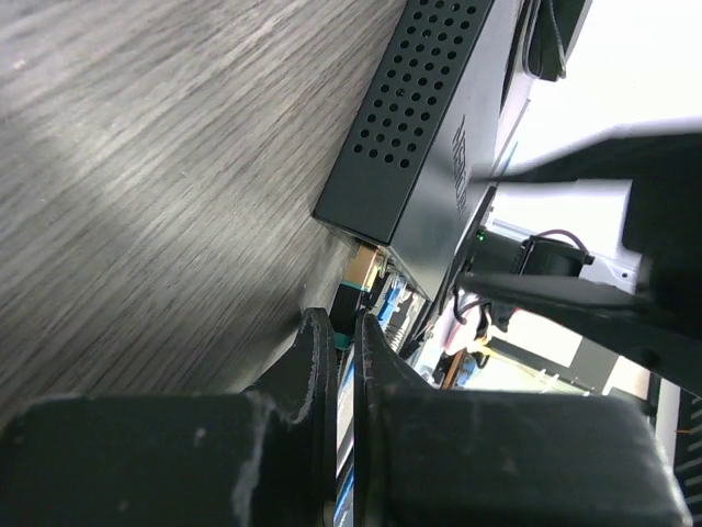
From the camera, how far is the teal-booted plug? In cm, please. 14.3
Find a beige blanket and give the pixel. not in this picture
